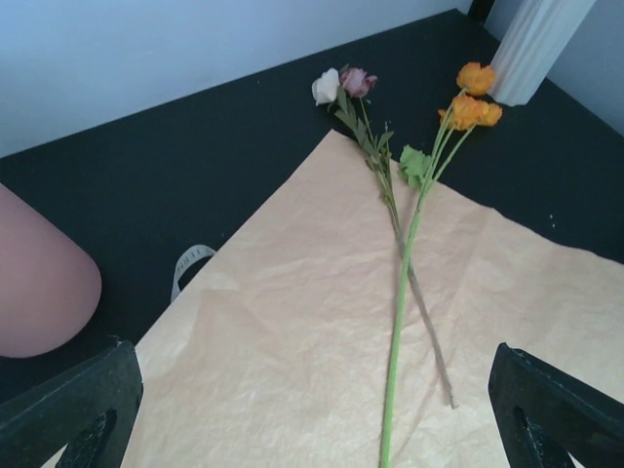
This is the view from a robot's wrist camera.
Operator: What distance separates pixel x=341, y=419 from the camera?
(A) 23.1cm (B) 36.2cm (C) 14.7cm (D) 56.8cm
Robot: (B)
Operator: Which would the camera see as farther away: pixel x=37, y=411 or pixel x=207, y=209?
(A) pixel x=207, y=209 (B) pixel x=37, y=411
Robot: (A)
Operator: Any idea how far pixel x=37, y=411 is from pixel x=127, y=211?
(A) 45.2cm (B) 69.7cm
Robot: (A)
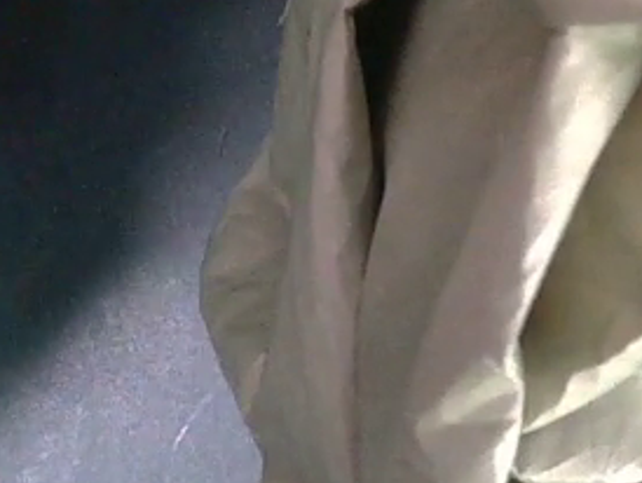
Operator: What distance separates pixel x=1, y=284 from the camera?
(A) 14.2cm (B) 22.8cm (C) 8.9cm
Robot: (A)
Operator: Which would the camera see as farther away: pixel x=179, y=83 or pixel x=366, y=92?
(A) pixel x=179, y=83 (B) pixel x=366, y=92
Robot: (A)
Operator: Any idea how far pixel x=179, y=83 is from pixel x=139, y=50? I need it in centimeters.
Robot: 0.9cm
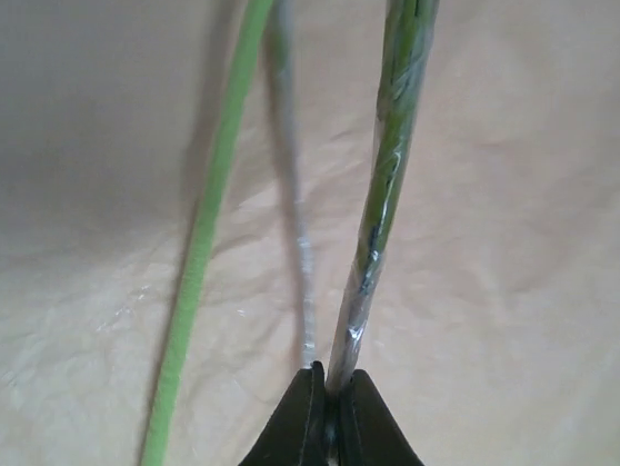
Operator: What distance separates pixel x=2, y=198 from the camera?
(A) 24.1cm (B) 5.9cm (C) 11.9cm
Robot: (C)
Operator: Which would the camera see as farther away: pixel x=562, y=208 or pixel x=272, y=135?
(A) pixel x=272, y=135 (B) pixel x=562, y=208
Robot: (B)
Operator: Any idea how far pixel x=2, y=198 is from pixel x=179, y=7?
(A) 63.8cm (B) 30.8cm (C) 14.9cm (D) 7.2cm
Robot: (D)
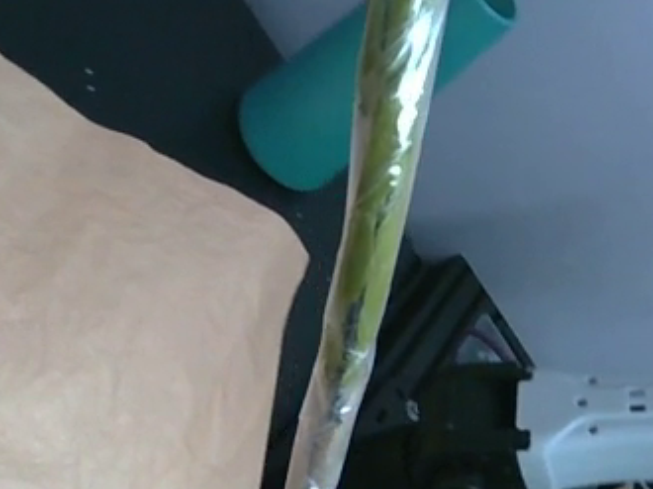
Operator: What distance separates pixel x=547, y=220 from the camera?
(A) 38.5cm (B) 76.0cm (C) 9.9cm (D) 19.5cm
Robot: (B)
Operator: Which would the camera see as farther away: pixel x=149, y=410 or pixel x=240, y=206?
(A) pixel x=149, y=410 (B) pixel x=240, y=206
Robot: (B)
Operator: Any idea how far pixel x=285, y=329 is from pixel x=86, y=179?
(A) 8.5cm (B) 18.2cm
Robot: (B)
